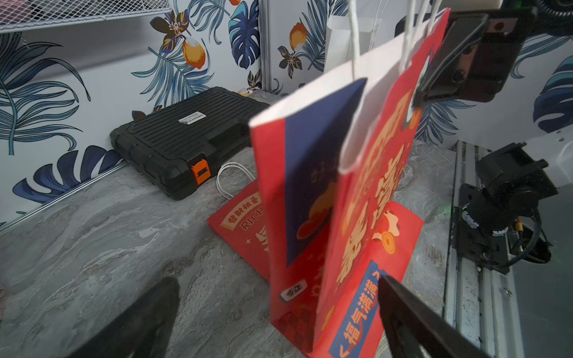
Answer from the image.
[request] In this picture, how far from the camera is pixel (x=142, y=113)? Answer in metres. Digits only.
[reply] 0.559
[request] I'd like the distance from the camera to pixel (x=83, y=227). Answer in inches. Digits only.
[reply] 15.6
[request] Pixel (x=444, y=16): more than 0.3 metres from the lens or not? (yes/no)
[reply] no
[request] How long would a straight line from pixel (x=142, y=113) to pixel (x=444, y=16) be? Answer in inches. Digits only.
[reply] 25.9
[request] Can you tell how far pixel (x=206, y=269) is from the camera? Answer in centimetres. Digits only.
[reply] 35.5
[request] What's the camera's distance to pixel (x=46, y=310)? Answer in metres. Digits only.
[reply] 0.302
